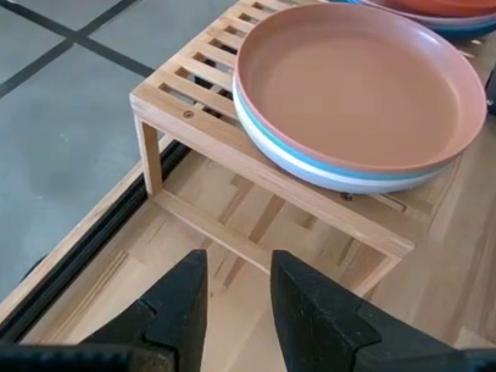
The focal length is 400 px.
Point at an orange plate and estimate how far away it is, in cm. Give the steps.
Location: (364, 90)
Edges: (240, 50), (480, 126)
Size in pixels = sqrt((480 - 240)^2 + (126 - 50)^2) = 252 px
Actual size: about 18.2 cm
Depth = focal length * actual size / size in pixels = 400 * 18.2 / 252 = 28.9 cm
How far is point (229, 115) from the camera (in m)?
0.326
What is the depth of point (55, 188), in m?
1.516
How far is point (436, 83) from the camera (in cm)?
31.6
